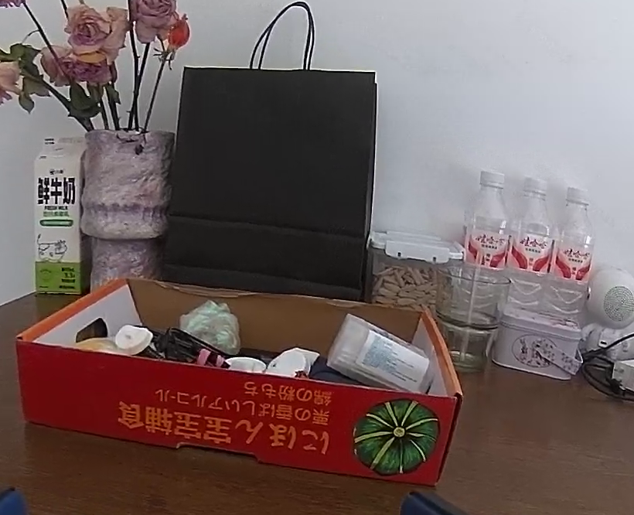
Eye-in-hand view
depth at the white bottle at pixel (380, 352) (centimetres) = 45.7
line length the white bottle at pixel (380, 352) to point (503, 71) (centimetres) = 49.9
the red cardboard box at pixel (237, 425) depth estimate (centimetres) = 38.8
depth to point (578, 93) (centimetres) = 73.8
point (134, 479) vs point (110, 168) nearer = point (134, 479)
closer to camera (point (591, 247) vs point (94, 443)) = point (94, 443)
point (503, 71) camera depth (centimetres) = 75.2
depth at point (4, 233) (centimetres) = 90.2
